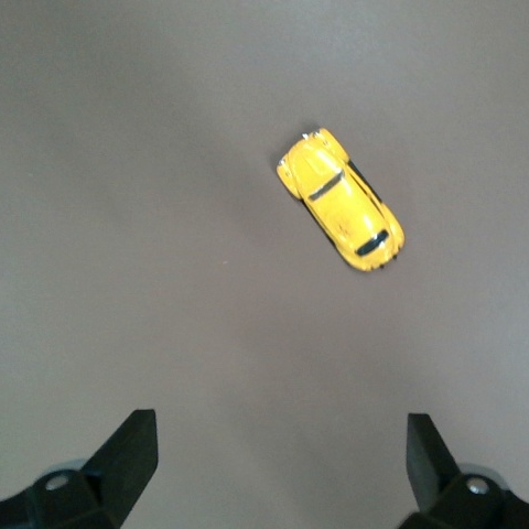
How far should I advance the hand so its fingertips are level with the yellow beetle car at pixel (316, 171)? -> 0.14 m
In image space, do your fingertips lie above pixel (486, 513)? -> yes
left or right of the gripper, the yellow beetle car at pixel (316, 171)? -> right
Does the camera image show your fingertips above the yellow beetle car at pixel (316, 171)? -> no
